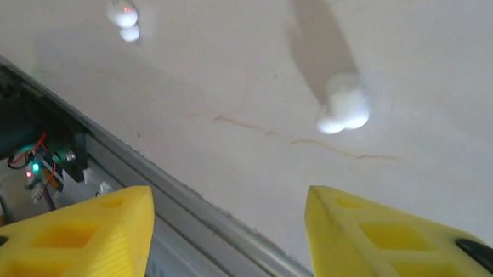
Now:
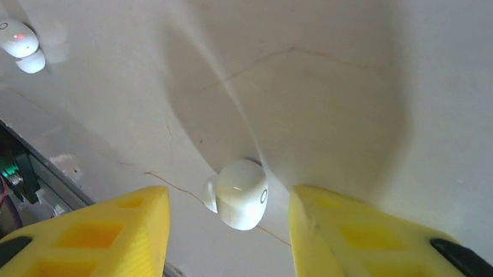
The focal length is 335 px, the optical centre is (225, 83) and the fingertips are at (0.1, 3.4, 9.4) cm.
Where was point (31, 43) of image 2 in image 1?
[134, 17]
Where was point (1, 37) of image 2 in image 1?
[113, 11]
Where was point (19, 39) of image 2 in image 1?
[127, 12]
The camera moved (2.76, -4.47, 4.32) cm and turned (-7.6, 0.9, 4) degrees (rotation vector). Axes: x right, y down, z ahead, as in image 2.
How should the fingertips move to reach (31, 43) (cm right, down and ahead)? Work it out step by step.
In image 1: (134, 17)
Lens distortion: small
Without the rotation = (134, 17) rotated by (7.6, -0.9, -4) degrees = (119, -24)
Disparity in x = 119 - 31 = 88 px
Pixels from centre = 119 - 225 = -106 px
Depth = (focal length * move right - pixels from centre * move ahead) / disparity = (335 * 2.76 - (-106) * 4.32) / 88 = (924.6 - (-457.92)) / 88 = 1382.52 / 88 = 15.7 cm
Right of the camera = (x - centre x) * depth / focal length = (31 - 225) * 15.7 / 335 = -9.1 cm
Down from the camera = (y - centre y) * depth / focal length = (43 - 83) * 15.7 / 335 = -1.9 cm
From the fingertips = (right, down, depth) - fingertips = (-9.1, -1.9, 15.7) - (0.1, 3.4, 9.4) = (-9.2, -5.3, 6.3) cm
Between the fingers? no
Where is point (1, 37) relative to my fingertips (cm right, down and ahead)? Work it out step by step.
In image 1: (113, 11)
Lens distortion: small
Without the rotation = (113, 11) rotated by (7.6, -0.9, -4) degrees = (96, -29)
Disparity in x = 96 - 1 = 95 px
Pixels from centre = 96 - 225 = -129 px
Depth = (focal length * move right - pixels from centre * move ahead) / disparity = (335 * 2.76 - (-129) * 4.32) / 95 = (924.6 - (-557.28)) / 95 = 1481.88 / 95 = 15.6 cm
Right of the camera ≈ -10.6 cm
Down from the camera ≈ -2.1 cm
From the fingertips = (right, down, depth) - fingertips = (-10.6, -2.1, 15.6) - (0.1, 3.4, 9.4) = (-10.7, -5.5, 6.2) cm
Between the fingers? no
